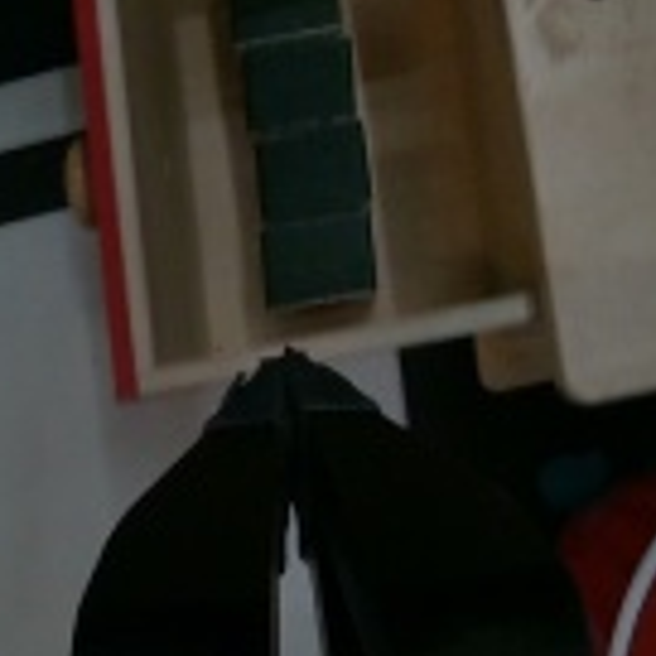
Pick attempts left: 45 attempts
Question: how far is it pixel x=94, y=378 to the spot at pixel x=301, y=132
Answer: 4.4 inches

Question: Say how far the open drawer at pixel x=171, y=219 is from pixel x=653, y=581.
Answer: 7.0 inches

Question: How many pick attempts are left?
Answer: There are 45 attempts left.

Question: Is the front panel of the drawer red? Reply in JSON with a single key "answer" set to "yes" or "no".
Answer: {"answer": "yes"}

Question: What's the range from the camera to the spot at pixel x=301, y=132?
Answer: 10.0 inches

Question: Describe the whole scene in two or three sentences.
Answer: A dark gripper points toward an open wooden drawer with a red front. Inside the drawer is a row of dark green, block-like segments. Pale wood is visible to the right, and part of a red object shows in the lower right corner.

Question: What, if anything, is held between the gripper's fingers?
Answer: The gripper isn't holding anything.

